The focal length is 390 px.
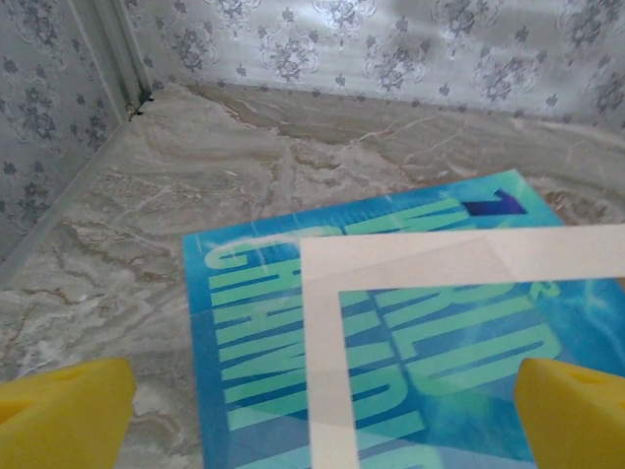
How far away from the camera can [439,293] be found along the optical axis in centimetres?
27.0

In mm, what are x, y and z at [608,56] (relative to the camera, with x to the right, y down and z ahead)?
(289, -174, 370)

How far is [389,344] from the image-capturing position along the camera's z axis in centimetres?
24.5

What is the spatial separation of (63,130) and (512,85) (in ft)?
1.533

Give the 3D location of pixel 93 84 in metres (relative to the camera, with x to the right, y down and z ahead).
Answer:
(-0.239, -0.164, 0.422)

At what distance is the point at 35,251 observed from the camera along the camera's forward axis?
0.297m

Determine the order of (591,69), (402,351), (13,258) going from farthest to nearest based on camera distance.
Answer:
(591,69) > (13,258) > (402,351)

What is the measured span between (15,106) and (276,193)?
23.8 cm

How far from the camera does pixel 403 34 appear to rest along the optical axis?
0.387 meters

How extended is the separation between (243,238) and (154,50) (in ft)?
0.947

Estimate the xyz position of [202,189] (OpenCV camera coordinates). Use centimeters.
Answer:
(-9.6, -3.9, 34.1)

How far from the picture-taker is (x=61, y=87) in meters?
0.382

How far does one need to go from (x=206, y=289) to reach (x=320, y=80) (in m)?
0.283

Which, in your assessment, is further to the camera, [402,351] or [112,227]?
[112,227]

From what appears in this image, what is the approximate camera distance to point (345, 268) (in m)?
0.284

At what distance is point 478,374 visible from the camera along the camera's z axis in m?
0.233

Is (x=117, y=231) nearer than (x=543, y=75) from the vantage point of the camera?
Yes

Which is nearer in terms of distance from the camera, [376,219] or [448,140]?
[376,219]

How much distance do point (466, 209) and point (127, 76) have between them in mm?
402

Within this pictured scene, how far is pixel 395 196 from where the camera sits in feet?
1.091

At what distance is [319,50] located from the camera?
0.414 metres

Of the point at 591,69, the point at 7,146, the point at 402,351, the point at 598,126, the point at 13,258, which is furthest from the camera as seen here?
the point at 598,126

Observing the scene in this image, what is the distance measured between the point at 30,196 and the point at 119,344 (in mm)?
204
